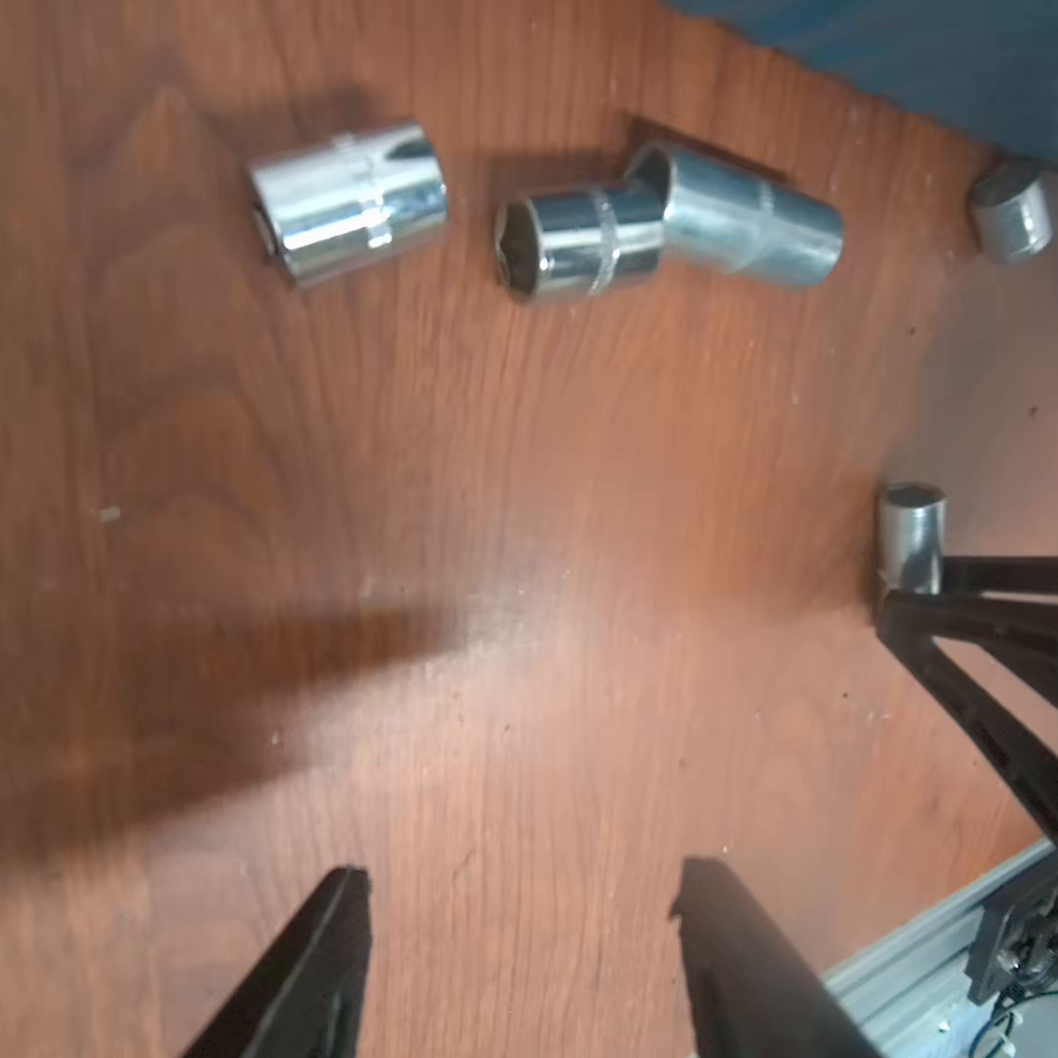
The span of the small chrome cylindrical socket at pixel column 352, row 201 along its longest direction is 1.0 in.
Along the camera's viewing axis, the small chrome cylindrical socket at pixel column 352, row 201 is 3.2 in out.
